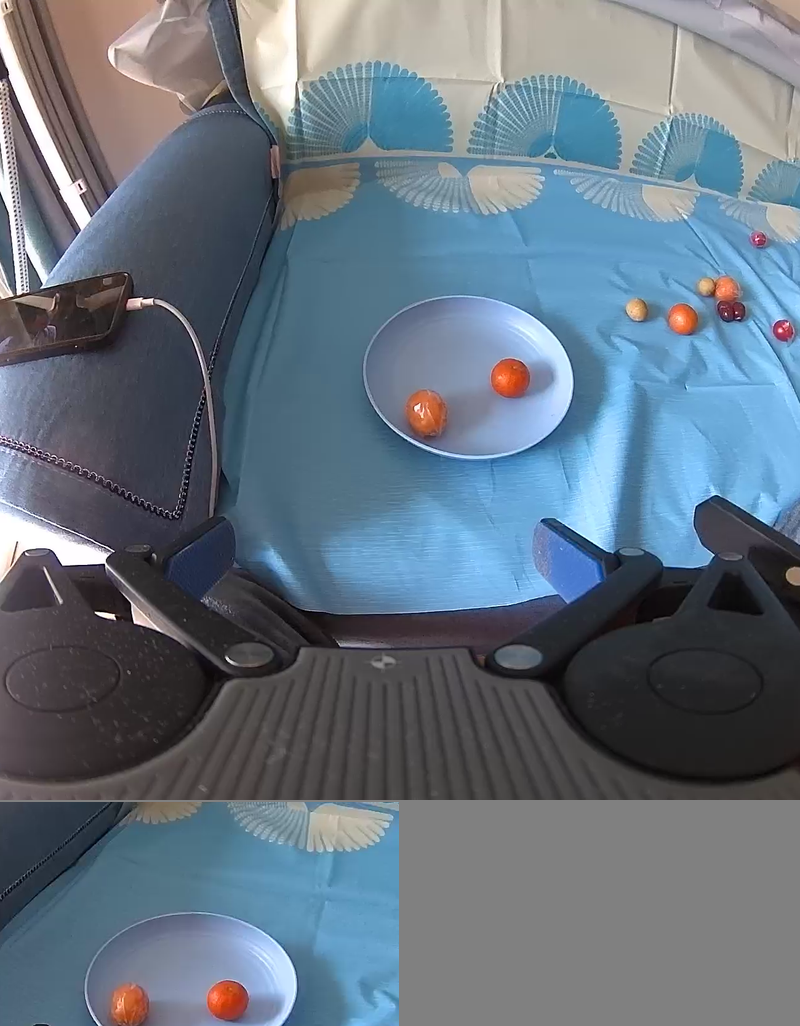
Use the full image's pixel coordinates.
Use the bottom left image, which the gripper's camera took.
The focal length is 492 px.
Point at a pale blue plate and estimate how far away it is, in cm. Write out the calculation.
Location: (255, 939)
Endpoints: (84, 989), (297, 989)
Span in the image = 297 - 84 = 213 px
Actual span ~ 19.6 cm
Depth = focal length * actual span / span in the image = 492 * 19.6 / 213 = 45.3 cm
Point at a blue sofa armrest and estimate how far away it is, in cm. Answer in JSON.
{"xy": [14, 818], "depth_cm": 53.7}
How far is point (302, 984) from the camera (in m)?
0.479
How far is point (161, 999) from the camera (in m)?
0.453
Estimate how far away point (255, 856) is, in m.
0.666
